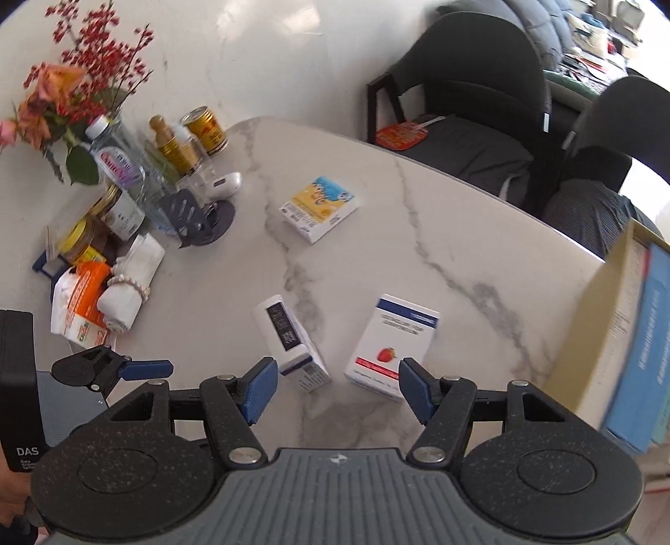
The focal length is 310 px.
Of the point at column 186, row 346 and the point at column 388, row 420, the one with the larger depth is the point at column 186, row 346.
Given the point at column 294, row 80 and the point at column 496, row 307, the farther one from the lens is the point at column 294, row 80.
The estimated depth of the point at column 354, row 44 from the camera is 65 centimetres.
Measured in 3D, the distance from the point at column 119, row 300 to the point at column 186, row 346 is 12 centimetres.
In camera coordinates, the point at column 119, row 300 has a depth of 34 centimetres.
